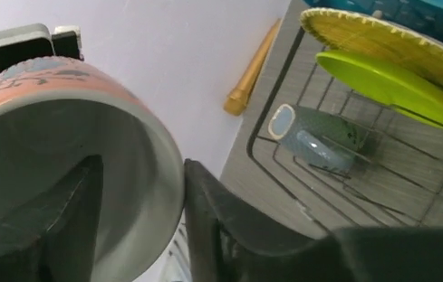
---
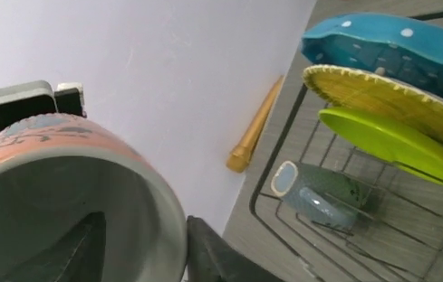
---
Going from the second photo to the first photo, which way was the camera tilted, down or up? Down
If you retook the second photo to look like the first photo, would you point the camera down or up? Down
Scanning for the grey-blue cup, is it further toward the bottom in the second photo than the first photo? Yes
